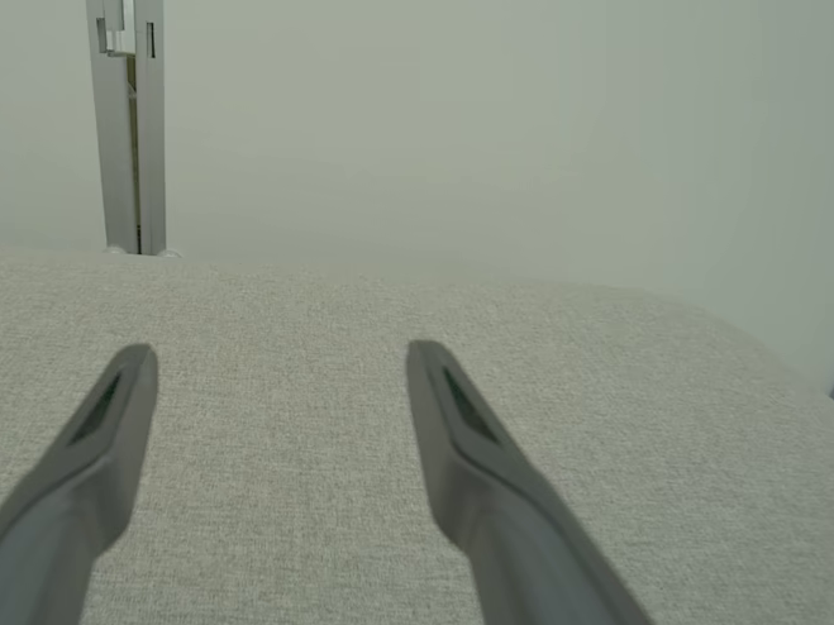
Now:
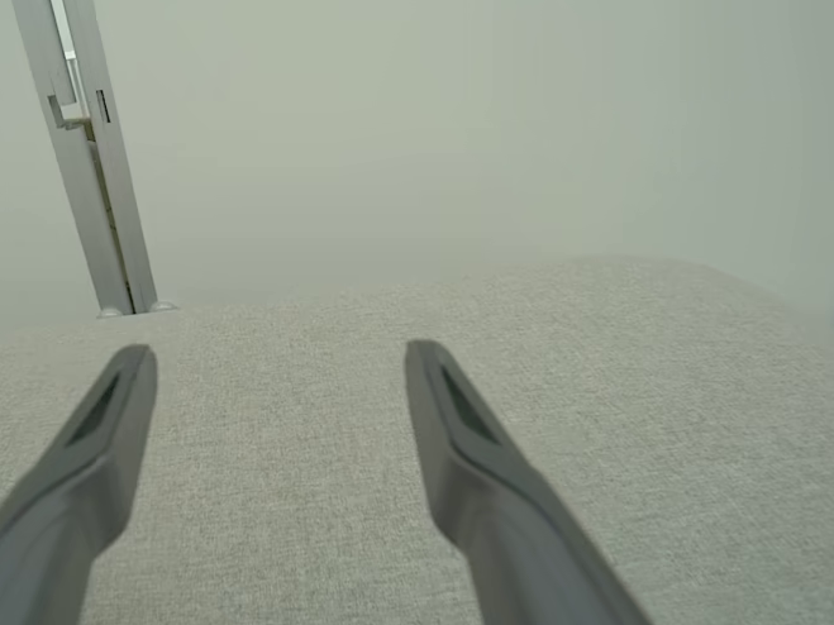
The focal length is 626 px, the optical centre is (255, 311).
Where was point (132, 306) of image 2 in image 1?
[139, 249]
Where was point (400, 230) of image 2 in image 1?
[420, 226]
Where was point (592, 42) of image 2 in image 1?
[649, 76]
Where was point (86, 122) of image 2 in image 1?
[130, 54]
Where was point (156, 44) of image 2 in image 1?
out of view
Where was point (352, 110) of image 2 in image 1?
[399, 95]
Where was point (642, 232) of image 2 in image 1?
[653, 274]
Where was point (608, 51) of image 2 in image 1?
[662, 88]
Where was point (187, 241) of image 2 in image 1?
[207, 194]
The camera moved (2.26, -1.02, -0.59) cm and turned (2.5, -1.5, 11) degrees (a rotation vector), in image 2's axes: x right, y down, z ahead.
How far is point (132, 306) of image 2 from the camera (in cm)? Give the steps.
Same point in image 1: (139, 249)
Lens distortion: small
Without the rotation = (139, 249) rotated by (-2.5, 1.5, -11) degrees = (149, 298)
Disparity in x = 149 - 132 = 17 px
Pixels from centre = 149 - 255 = -106 px
Depth = (focal length × move right - pixels from centre × move ahead) / disparity = (626 × 2.26 - (-106) × (-0.59)) / 17 = (1414.76 - 62.54) / 17 = 1352.22 / 17 = 79.5 cm
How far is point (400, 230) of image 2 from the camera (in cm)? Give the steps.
Same point in image 1: (420, 226)
Lens distortion: small
Without the rotation = (420, 226) rotated by (-2.5, 1.5, -11) degrees = (420, 222)
Disparity in x = 420 - 400 = 20 px
Pixels from centre = 420 - 255 = 165 px
Depth = (focal length × move right - pixels from centre × move ahead) / disparity = (626 × 2.26 - 165 × (-0.59)) / 20 = (1414.76 - (-97.35)) / 20 = 1512.11 / 20 = 75.6 cm
